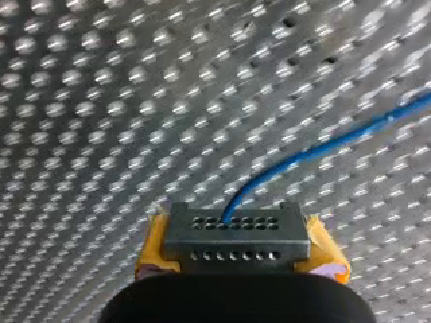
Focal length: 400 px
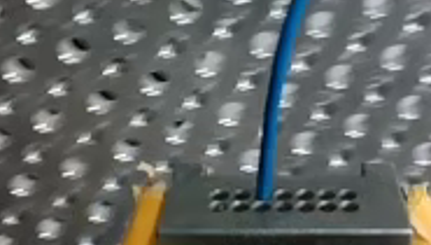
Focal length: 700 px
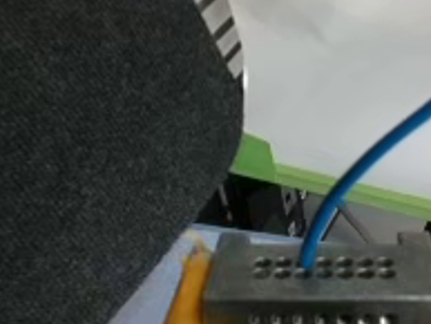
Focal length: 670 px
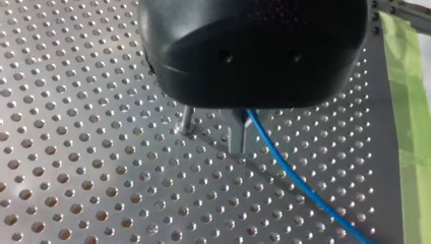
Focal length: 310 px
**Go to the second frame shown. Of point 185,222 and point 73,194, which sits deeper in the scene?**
point 73,194

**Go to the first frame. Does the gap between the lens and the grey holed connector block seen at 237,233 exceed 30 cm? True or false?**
False

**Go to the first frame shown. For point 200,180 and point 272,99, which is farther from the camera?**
point 200,180

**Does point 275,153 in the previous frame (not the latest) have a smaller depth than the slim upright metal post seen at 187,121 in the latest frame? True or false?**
False

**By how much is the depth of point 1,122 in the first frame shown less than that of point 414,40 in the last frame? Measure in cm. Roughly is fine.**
17

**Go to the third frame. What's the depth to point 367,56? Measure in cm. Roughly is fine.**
43

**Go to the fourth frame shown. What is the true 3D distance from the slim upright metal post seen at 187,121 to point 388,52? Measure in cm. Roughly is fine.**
30

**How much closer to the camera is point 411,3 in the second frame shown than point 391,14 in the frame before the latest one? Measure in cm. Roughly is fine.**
17

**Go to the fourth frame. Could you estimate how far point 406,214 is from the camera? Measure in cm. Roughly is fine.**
30

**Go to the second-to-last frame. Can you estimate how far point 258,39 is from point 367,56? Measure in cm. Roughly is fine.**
10

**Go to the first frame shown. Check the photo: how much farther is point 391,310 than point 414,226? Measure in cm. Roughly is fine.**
5

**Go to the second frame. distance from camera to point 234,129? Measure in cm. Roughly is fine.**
25

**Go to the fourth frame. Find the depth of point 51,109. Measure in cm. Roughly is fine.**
28

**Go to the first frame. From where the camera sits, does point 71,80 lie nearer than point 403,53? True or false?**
False

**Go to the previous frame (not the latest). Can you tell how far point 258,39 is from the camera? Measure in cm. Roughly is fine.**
50

